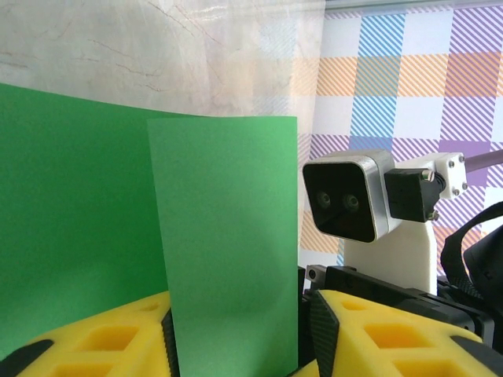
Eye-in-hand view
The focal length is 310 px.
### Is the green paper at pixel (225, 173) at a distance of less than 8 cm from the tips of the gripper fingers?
Yes.

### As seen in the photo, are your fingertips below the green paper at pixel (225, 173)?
Yes.

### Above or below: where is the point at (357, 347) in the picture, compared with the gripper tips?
Below.

